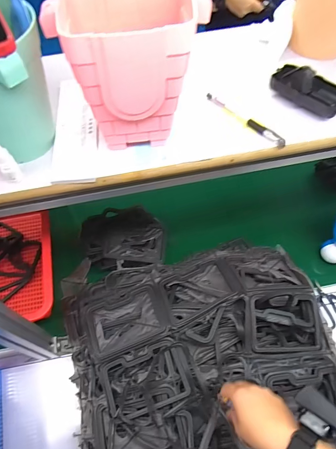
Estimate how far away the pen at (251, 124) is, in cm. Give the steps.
Opposite edges: (206, 94), (285, 145)
Real size across the line of sight ≈ 13.8 cm
Size in the image = √((285 − 206)² + (145 − 94)²) = 94 px
Focal length ≈ 300 px
Depth = focal length × real size ÷ size in the image = 300 × 13.8 ÷ 94 = 44.0 cm
